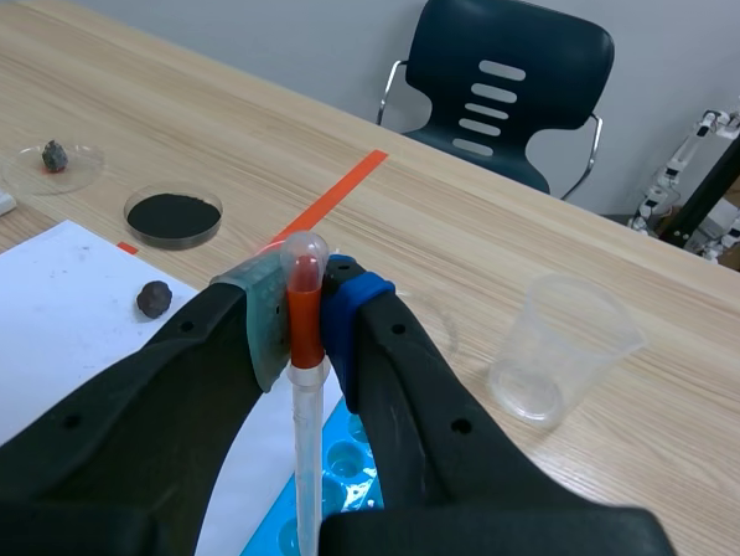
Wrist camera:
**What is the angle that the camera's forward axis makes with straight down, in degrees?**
47

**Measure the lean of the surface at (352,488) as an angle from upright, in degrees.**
87

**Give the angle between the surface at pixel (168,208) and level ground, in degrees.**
2

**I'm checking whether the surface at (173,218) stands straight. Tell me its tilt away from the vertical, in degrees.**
88

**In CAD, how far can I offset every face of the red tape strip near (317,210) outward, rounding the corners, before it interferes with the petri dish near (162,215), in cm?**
5.2

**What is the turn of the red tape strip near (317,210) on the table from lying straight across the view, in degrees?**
62

